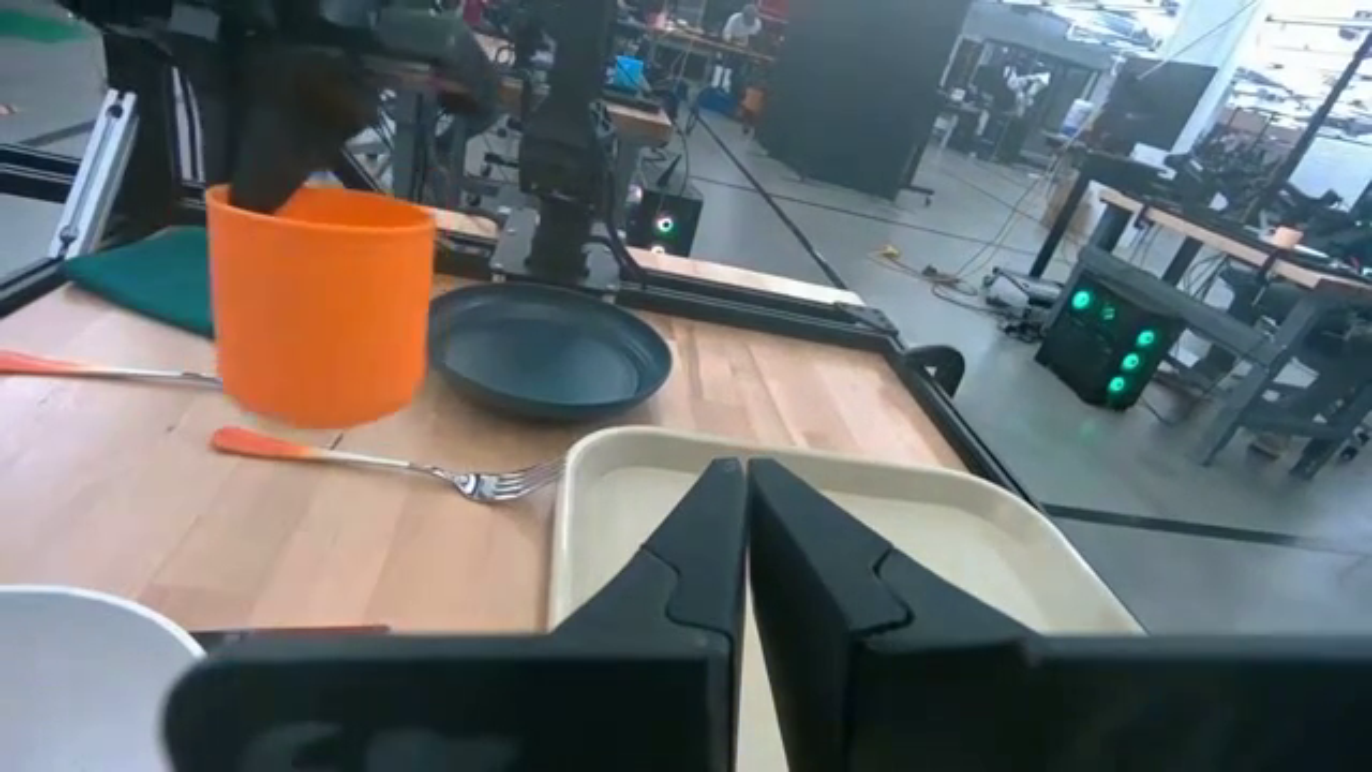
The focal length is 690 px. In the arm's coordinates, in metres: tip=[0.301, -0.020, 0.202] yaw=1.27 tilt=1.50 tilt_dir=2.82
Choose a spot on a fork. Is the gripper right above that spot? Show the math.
Fork: at (367, 459)
Spot straight below the gripper: below the picture
Gap right in the picture: about -0.159 m
Gap up in the picture: about 0.264 m
Picture right, in the arm's axes = (cos(yaw), sin(yaw)) = (cos(1.27), sin(1.27)) = (0.296, 0.955)
Picture up, in the arm's axes = (-sin(yaw), cos(yaw)) = (-0.955, 0.296)
Move = gap right * picture right + gap up * picture up = -0.159 * (0.296, 0.955) + 0.264 * (-0.955, 0.296) = (-0.299, -0.074) m
Goal = tip + move = (0.301, -0.020) + (-0.299, -0.074) = (0.002, -0.094) m
Distance to move = sqrt((-0.299)^2 + (-0.074)^2) = 0.308 m
Lined up (within 0.02 m)? 0.308 >= 0.02, so no
